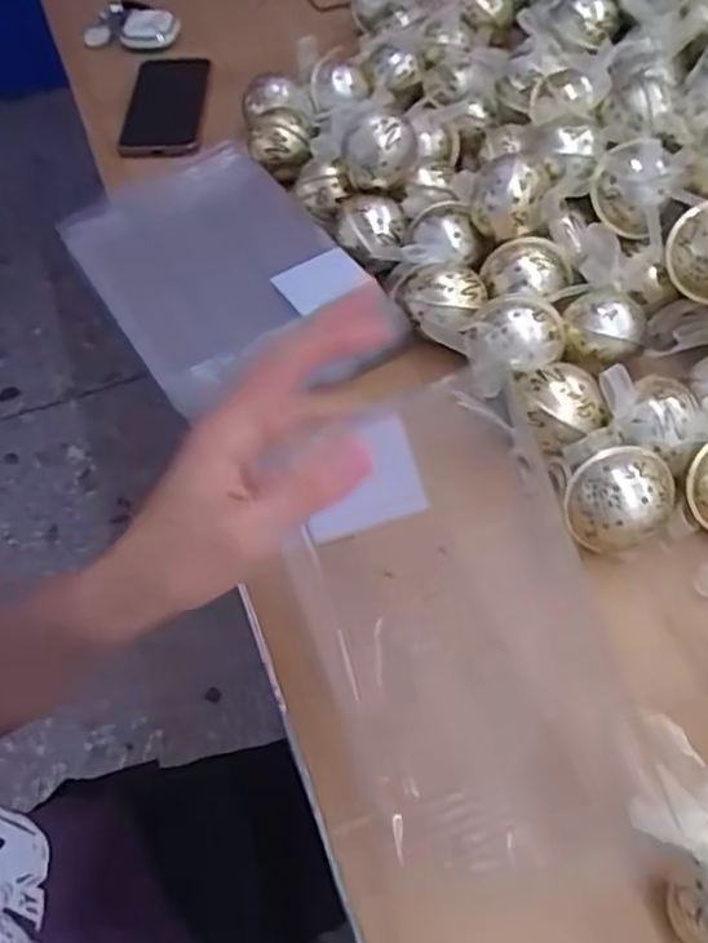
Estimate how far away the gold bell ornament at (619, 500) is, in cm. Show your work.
Opposite edges: (563, 499), (676, 499)
Real span ≈ 6.2 cm
Apparent span = 676 - 563 = 113 px
Focal length ≈ 750 px
Distance from the camera = focal length * real span / apparent span = 750 * 6.2 / 113 = 41.2 cm
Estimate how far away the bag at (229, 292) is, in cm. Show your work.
Opposite edges: (69, 216), (214, 400)
Real span ≈ 17.2 cm
Apparent span = sqrt((214 - 69)^2 + (400 - 216)^2) = 234 px
Distance from the camera = focal length * real span / apparent span = 750 * 17.2 / 234 = 55.1 cm
